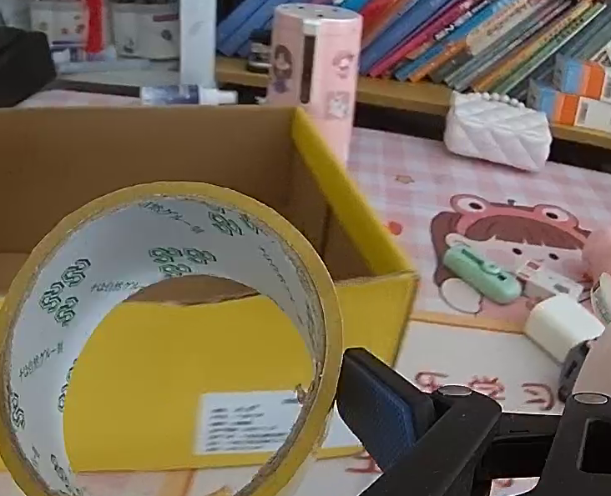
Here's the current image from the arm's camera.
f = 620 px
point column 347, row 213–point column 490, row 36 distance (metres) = 0.56
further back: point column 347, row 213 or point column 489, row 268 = point column 489, row 268
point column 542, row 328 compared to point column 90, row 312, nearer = point column 90, row 312
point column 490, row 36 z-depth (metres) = 0.78
